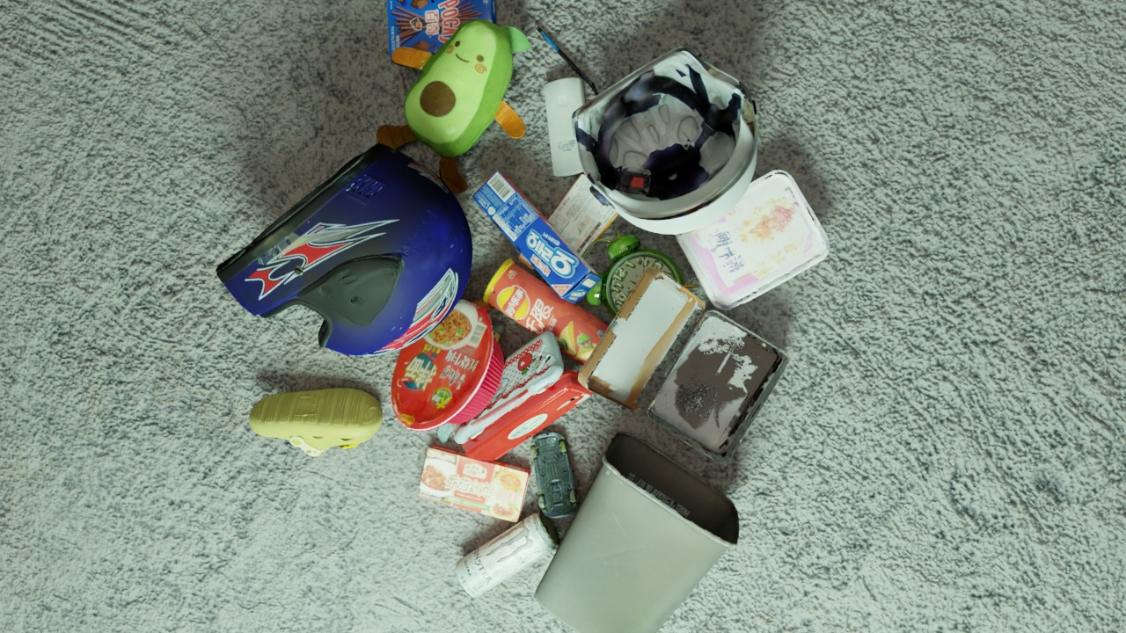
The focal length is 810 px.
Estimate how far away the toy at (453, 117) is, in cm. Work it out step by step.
Endpoints: (461, 25), (461, 192)
Real size ≈ 23.4 cm
Size in the image = 192 - 25 = 167 px
Distance = focal length * real size / size in the image = 810 * 23.4 / 167 = 113.5 cm
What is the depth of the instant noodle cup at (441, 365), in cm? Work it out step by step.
Endpoints: (460, 300), (460, 424)
Real size ≈ 17.1 cm
Size in the image = 424 - 300 = 124 px
Distance = focal length * real size / size in the image = 810 * 17.1 / 124 = 111.7 cm
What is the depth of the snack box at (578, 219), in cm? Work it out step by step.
Endpoints: (596, 193), (557, 234)
Real size ≈ 8.0 cm
Size in the image = sqrt((596 - 557)^2 + (234 - 193)^2) = 57 px
Distance = focal length * real size / size in the image = 810 * 8.0 / 57 = 113.7 cm
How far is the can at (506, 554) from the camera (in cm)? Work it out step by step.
Endpoints: (458, 581), (553, 525)
Real size ≈ 15.6 cm
Size in the image = sqrt((553 - 458)^2 + (581 - 525)^2) = 110 px
Distance = focal length * real size / size in the image = 810 * 15.6 / 110 = 114.9 cm
